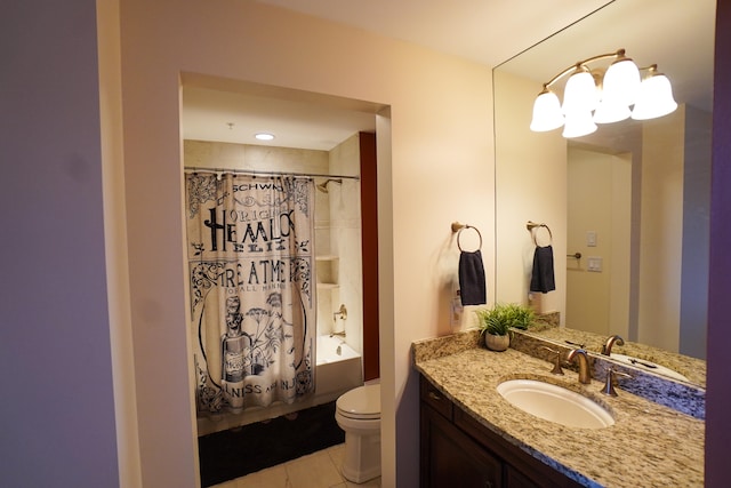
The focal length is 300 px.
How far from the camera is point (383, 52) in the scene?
1.40 metres

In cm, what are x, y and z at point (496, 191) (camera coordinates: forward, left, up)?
(172, -75, 30)

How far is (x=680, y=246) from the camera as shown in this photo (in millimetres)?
1095

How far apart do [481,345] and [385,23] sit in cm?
168

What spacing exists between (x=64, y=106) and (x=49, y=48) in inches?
5.2

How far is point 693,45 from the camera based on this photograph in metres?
1.07

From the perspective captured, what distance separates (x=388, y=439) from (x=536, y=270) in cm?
122

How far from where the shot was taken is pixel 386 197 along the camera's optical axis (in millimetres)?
1500

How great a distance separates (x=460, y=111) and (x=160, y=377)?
71.1 inches

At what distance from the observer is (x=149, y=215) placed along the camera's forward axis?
3.41 ft

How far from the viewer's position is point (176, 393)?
3.58ft

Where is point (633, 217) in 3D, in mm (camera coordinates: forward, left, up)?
(1254, -1124, 110)

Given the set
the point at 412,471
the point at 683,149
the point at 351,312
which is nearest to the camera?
the point at 683,149

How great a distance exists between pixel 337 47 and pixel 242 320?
2.03m

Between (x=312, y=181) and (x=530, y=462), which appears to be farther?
(x=312, y=181)

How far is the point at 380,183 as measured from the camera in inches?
60.8

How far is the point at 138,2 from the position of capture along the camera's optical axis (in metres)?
1.02

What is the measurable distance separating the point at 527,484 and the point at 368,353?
186cm

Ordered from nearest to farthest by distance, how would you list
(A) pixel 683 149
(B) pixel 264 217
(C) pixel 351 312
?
(A) pixel 683 149 < (B) pixel 264 217 < (C) pixel 351 312

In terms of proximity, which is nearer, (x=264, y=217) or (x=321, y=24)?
(x=321, y=24)

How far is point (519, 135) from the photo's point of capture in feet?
5.57

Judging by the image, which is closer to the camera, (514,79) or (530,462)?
(530,462)

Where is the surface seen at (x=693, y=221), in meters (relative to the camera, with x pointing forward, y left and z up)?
(1.05, -1.15, 0.08)
